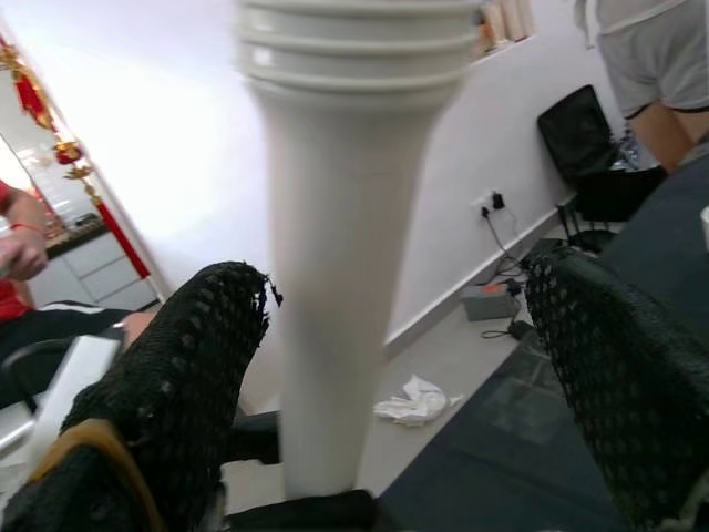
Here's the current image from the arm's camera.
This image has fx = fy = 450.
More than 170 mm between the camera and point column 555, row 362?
no
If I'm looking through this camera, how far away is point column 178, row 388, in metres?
0.063 m
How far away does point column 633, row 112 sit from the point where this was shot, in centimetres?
115.8 cm
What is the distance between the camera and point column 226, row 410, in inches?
3.0 in
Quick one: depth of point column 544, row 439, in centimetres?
28.6 cm
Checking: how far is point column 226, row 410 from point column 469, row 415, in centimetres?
28.8 cm
